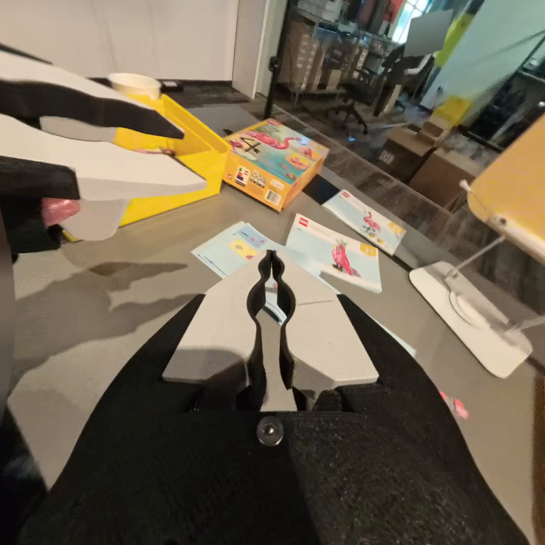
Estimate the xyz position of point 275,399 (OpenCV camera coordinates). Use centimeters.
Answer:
(0.3, 15.4, 27.6)

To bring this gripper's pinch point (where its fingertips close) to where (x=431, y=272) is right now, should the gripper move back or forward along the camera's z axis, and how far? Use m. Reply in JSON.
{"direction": "forward", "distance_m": 0.347}

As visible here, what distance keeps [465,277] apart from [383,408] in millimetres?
630

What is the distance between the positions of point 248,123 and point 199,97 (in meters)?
2.571

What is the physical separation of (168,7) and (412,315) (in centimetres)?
336.2

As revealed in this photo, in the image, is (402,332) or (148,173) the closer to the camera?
(148,173)

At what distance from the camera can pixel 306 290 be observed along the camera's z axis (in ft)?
0.323

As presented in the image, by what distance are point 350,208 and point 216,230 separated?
351mm

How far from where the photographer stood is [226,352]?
2.83 inches

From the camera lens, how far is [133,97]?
0.428 m

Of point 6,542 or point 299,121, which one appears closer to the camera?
point 6,542

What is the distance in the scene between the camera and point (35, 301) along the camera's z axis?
273 millimetres

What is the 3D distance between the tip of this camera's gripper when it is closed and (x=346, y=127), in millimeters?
3896

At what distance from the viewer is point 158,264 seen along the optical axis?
345mm

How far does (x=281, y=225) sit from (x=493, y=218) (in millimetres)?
352

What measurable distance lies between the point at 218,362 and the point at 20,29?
9.847 ft

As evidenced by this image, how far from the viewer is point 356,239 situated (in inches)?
20.10

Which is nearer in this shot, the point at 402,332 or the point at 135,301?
the point at 135,301

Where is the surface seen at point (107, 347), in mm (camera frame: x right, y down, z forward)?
(-191, 86, 264)

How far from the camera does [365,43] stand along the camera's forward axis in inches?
140.68

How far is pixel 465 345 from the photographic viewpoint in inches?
15.87

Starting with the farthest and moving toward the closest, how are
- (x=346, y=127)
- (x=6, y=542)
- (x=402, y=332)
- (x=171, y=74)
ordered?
(x=346, y=127) → (x=171, y=74) → (x=402, y=332) → (x=6, y=542)

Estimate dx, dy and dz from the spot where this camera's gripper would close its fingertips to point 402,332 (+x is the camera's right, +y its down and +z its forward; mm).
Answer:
(221, 116, 234)

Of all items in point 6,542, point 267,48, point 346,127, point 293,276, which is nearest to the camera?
point 293,276

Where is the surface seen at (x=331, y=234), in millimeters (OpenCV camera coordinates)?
(126, -82, 492)

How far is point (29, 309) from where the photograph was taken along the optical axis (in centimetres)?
26.7

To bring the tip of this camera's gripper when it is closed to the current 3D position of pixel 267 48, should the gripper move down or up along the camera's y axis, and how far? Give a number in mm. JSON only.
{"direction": "up", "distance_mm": 2801}
